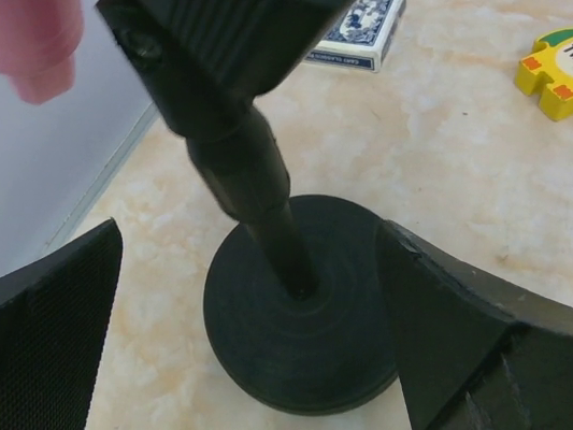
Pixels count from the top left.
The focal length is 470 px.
[INFO] lateral correction for the black mic holder at (x=301, y=334): 1.0 inches right
